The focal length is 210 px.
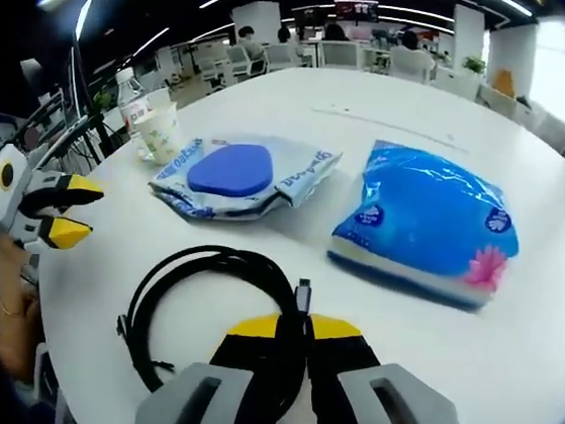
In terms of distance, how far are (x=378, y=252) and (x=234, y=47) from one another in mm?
3832

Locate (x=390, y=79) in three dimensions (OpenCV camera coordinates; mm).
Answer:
(398, -503, 616)

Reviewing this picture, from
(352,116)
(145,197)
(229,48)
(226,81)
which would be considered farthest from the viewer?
(226,81)

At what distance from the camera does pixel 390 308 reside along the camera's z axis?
11.8 cm

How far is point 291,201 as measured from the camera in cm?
15.1

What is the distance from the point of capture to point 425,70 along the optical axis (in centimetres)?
168.6

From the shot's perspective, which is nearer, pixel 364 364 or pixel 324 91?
pixel 364 364

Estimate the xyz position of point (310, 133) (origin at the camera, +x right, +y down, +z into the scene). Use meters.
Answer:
(0.041, -0.116, 0.298)

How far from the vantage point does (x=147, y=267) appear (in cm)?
16.5

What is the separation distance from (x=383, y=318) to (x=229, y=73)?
4.083 m

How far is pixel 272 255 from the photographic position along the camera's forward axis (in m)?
0.160

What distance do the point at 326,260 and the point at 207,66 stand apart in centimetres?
504.7

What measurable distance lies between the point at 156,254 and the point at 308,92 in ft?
1.611

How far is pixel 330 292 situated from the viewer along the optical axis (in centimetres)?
13.3

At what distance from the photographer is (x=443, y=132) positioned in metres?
0.285

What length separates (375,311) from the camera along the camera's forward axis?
11.8cm

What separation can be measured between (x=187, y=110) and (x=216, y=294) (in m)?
0.582

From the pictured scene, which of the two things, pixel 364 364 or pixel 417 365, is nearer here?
pixel 364 364

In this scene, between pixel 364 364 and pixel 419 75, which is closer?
pixel 364 364

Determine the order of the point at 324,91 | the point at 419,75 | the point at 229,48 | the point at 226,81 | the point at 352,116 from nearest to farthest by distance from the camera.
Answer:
the point at 352,116
the point at 324,91
the point at 419,75
the point at 229,48
the point at 226,81

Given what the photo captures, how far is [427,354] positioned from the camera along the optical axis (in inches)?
3.49

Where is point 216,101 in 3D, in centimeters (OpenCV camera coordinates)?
(-19.1, -31.8, 53.9)

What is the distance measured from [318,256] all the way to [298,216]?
1.76 inches
